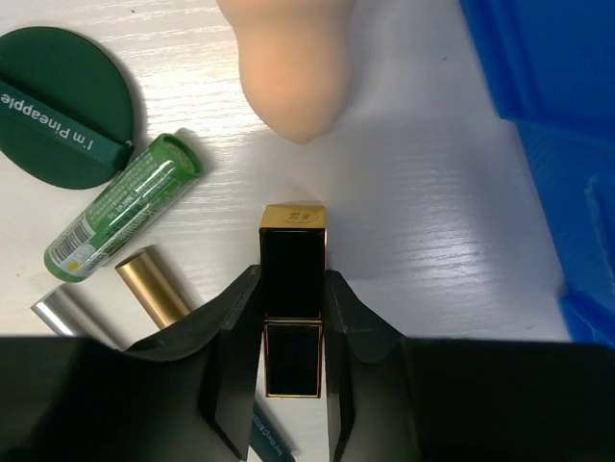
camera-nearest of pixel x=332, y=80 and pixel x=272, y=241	Pixel x=332, y=80
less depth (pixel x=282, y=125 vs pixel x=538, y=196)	Pixel x=282, y=125
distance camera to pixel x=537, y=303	15.8 centimetres
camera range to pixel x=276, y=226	12.8 centimetres
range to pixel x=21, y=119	12.2 centimetres
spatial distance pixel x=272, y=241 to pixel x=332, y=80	5.4 centimetres
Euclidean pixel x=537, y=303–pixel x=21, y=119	20.5 centimetres
